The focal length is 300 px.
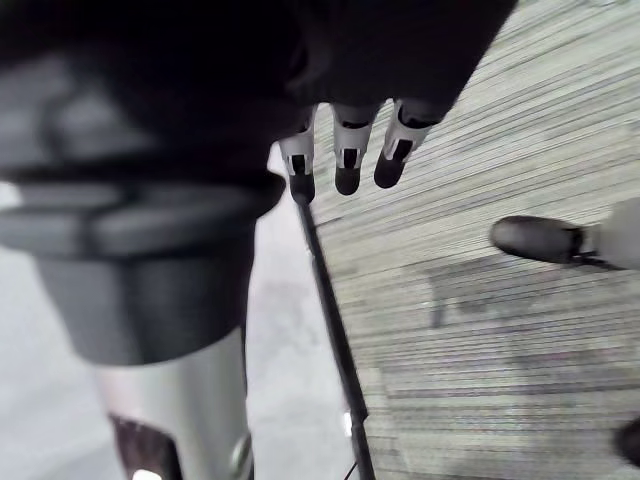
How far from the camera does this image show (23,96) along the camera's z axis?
3.4 centimetres

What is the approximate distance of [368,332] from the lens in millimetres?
653

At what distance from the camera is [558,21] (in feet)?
1.607

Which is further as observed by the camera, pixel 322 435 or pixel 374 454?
pixel 374 454

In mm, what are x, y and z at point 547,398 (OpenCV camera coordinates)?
(384, 240, 487)

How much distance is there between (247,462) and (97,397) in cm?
26.2

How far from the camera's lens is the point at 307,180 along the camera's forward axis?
0.516ft

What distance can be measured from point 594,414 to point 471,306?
0.235 metres

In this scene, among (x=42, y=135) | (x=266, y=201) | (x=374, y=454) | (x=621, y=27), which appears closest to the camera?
(x=42, y=135)

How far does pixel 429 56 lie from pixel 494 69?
2.076ft

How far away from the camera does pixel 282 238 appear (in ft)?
1.903

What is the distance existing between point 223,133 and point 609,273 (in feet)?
2.067

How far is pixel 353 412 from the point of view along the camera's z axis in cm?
62.9

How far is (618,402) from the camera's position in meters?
0.453

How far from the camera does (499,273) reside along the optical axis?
20.89 inches

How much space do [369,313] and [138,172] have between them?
64.2 cm

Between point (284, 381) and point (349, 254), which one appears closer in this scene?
point (284, 381)

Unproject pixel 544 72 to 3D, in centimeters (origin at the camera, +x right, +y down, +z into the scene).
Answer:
(39.3, -30.0, 50.3)

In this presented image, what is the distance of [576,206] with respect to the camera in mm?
481

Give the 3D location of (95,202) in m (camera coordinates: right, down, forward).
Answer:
(-0.033, -0.007, 0.046)

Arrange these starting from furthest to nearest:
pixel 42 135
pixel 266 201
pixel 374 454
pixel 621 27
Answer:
pixel 374 454 → pixel 621 27 → pixel 266 201 → pixel 42 135

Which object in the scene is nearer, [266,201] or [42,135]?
[42,135]

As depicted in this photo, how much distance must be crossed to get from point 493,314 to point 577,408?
0.595 ft
